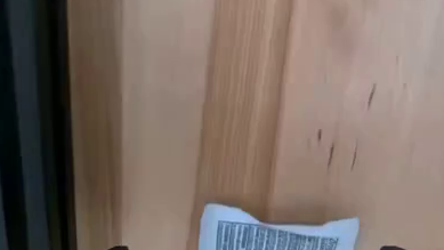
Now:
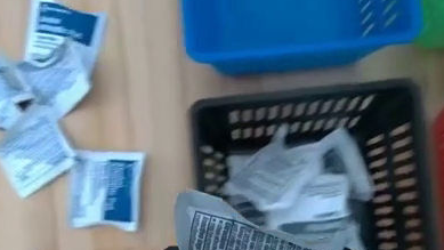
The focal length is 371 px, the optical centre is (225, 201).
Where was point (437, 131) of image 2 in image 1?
out of view
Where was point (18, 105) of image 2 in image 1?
out of view
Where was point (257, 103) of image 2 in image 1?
out of view
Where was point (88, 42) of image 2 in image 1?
out of view
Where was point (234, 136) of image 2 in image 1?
out of view
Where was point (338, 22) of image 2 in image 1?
out of view
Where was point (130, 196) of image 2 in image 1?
out of view
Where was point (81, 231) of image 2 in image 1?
out of view
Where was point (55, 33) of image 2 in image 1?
out of view
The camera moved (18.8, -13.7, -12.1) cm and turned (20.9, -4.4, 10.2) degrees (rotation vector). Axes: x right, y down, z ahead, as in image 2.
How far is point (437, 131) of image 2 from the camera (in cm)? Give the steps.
Match in image 1: out of view, so can't triangulate
Depth by eye ≈ 22.0 cm
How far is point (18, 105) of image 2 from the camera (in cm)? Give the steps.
Match in image 1: out of view, so can't triangulate
Depth by eye ≈ 23.5 cm
